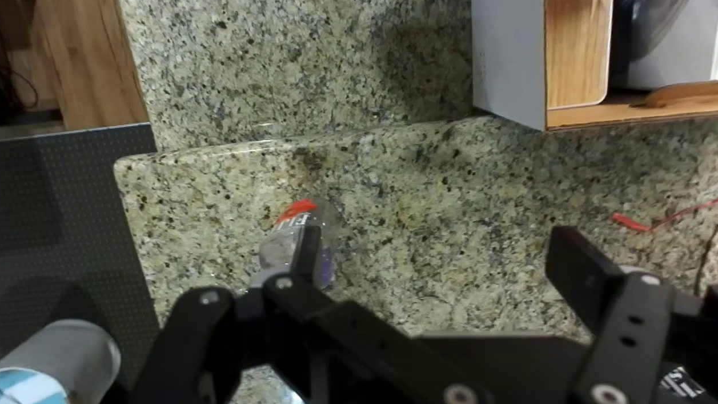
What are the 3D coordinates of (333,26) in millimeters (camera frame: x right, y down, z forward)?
(-34, -233, 556)

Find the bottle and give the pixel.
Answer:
[288, 242]

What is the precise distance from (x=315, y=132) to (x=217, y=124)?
138 millimetres

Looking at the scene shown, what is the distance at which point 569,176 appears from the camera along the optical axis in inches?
19.48

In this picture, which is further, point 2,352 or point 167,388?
point 2,352

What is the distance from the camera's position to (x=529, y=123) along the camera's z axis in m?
0.37

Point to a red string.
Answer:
(630,223)

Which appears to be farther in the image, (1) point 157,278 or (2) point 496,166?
(1) point 157,278

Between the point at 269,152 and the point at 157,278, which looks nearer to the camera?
the point at 269,152

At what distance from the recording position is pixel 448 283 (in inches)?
20.98

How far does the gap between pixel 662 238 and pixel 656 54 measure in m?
0.23

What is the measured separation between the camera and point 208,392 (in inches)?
3.20

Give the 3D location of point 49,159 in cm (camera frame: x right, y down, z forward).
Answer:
(-106.8, -14.6, 145.0)

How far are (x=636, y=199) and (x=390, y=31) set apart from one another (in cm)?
37.1

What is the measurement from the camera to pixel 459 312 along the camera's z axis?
547 millimetres

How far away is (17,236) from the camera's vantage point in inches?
60.44

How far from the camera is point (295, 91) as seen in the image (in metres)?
0.58

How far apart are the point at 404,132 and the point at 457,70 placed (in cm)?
15.2

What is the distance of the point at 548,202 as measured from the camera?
505mm
